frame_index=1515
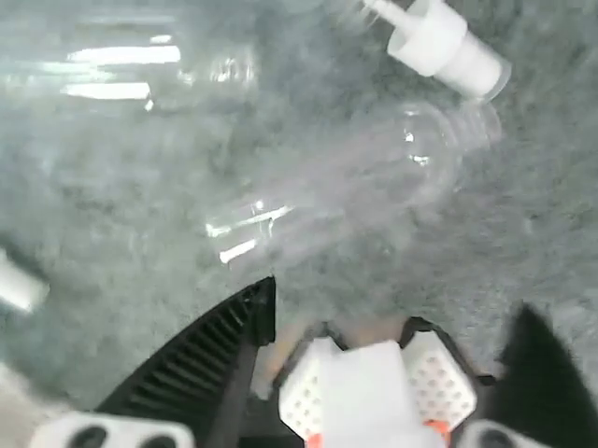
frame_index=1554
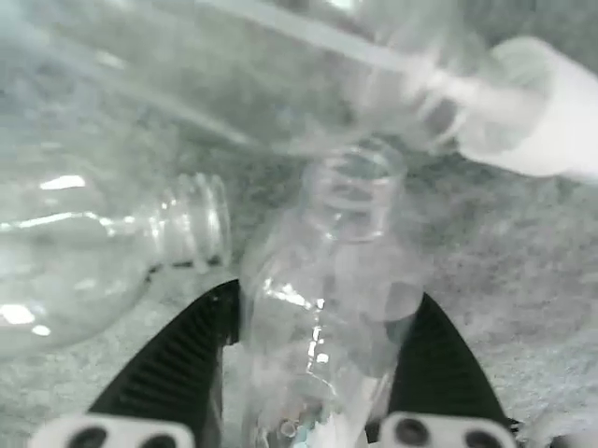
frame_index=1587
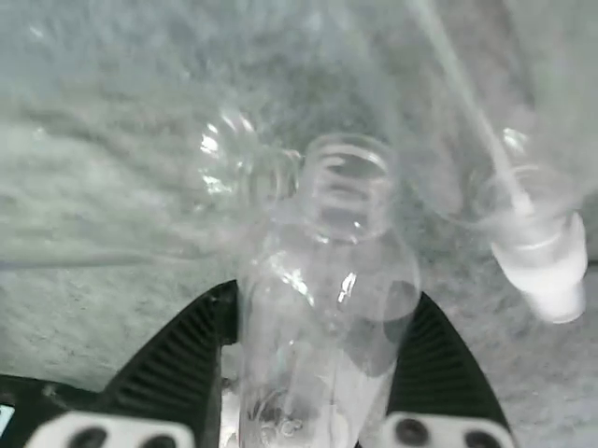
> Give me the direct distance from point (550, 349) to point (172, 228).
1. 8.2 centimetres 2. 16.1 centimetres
2. 16.1 centimetres
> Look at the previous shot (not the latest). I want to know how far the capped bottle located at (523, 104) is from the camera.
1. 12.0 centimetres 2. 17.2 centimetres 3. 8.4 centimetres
3. 8.4 centimetres
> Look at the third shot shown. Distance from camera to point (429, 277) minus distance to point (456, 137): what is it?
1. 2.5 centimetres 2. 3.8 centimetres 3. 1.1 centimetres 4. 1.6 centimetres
2. 3.8 centimetres
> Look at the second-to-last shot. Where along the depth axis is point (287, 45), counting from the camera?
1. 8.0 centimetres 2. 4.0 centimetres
1. 8.0 centimetres
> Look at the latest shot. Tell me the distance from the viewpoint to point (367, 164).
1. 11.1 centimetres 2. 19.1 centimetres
1. 11.1 centimetres
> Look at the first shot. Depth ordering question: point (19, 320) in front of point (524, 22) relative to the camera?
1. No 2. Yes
1. No
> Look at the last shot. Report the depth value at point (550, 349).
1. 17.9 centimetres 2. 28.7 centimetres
1. 17.9 centimetres
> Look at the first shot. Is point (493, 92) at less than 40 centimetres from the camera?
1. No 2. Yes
2. Yes
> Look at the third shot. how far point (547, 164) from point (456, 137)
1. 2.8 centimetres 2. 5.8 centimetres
1. 2.8 centimetres
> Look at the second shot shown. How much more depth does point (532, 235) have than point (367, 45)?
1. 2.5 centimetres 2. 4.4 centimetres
2. 4.4 centimetres
